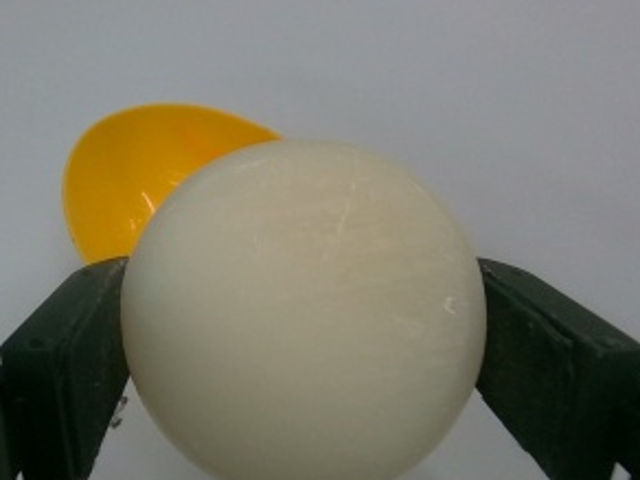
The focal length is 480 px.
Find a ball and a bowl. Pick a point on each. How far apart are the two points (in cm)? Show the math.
Ball: at (303, 318), depth ≈ 7.7 cm
Bowl: at (145, 174), depth ≈ 17.5 cm
Difference across the image ≈ 6.4 cm
Depth difference = 17.5 − 7.7 = 9.8 cm
Straight-line distance = √(difference across the image² + depth difference²) = √(6.4² + 9.8²) = 11.7 cm
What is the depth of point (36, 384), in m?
0.07
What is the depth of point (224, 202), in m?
0.08
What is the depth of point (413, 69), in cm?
23.7
